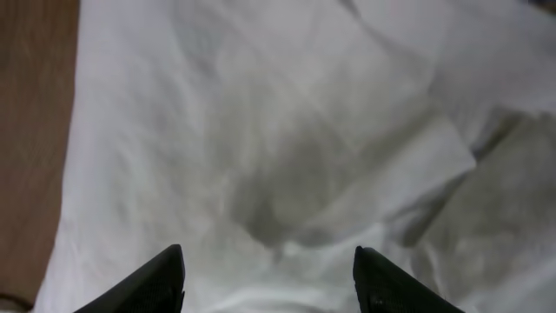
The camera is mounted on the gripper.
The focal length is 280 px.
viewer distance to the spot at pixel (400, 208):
10.0 centimeters
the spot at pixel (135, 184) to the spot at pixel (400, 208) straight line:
12.8 centimeters
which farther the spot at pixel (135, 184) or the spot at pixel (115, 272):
the spot at pixel (115, 272)
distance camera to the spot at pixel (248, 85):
10.3 centimeters
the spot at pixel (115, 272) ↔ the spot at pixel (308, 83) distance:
18.9 centimeters
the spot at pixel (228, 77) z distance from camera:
10.5 centimeters
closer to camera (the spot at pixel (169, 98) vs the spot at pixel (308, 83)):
the spot at pixel (308, 83)
